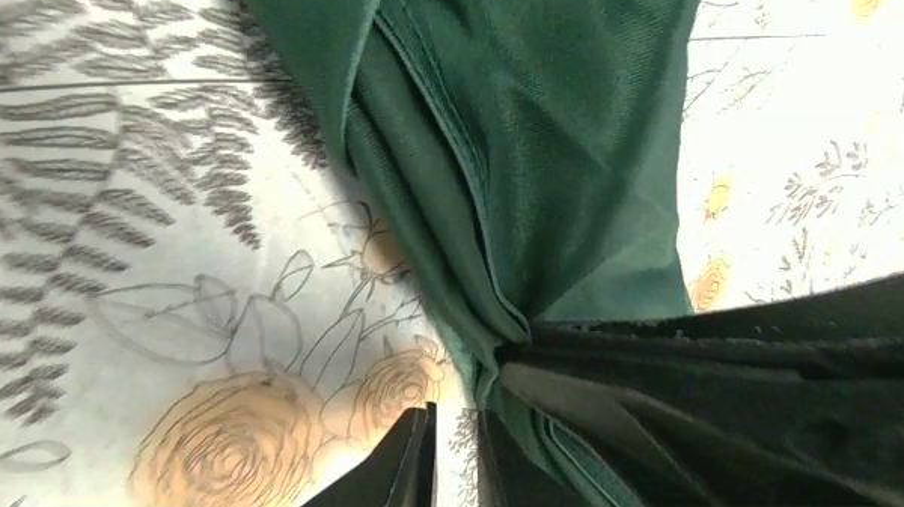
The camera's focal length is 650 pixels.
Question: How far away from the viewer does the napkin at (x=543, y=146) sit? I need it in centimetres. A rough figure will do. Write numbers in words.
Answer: thirteen centimetres

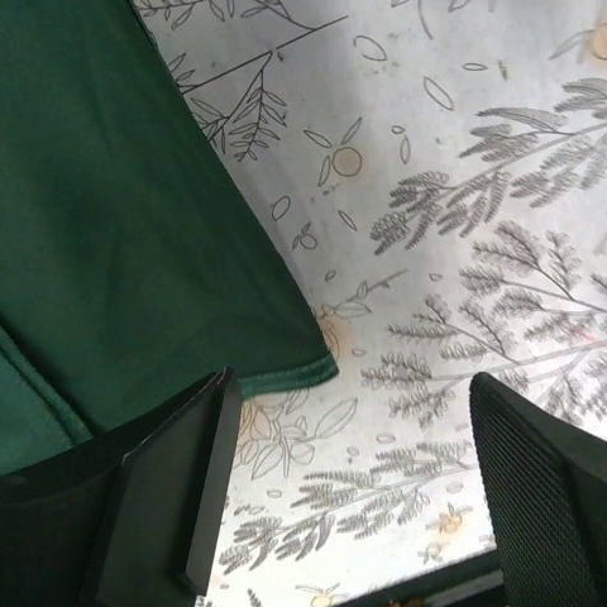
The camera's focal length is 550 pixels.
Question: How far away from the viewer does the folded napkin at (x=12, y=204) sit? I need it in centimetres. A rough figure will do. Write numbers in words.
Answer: sixteen centimetres

